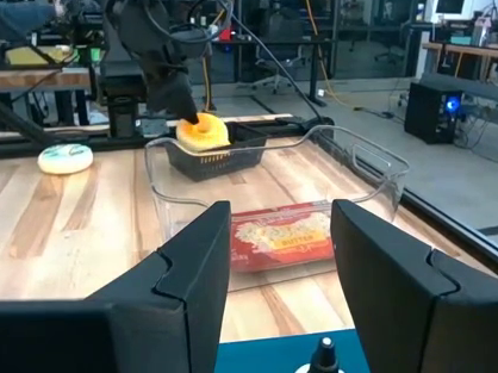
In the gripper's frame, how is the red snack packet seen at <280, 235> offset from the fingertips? Right by 1.7 centimetres; down by 16.7 centimetres; forward by 26.0 centimetres
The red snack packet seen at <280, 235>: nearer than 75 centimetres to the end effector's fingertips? Yes
